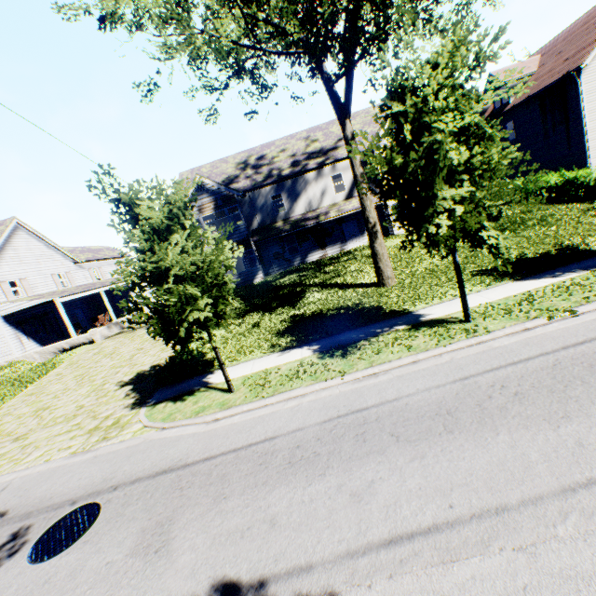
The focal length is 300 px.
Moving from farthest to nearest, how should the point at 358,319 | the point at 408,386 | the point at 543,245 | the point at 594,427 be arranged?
the point at 543,245
the point at 358,319
the point at 408,386
the point at 594,427

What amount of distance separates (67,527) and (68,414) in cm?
757

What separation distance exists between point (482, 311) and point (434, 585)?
739cm

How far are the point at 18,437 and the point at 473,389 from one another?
49.1 feet

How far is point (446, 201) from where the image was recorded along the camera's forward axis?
647 centimetres

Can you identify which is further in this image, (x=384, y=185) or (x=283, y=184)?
(x=283, y=184)

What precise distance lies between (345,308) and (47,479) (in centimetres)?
1071

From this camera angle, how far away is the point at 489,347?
23.0 feet

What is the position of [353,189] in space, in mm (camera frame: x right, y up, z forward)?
(4413, 8641, 23734)

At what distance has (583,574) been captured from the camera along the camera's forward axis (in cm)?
279

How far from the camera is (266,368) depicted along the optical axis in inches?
374

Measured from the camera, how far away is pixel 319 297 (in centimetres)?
1523

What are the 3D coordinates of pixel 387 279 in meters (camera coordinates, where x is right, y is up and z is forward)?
(4.12, 0.83, 13.65)

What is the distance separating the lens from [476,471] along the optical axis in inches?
162

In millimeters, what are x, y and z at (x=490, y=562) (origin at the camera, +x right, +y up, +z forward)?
(1996, -2751, 3094)

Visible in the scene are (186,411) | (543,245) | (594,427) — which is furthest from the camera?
(543,245)

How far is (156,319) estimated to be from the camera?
23.4ft

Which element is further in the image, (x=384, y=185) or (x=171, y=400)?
(x=171, y=400)

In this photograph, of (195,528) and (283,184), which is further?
(283,184)

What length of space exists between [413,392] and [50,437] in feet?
37.7

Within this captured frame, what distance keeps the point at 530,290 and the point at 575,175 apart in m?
13.8

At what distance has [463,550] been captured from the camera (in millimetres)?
3270

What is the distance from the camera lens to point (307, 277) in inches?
755
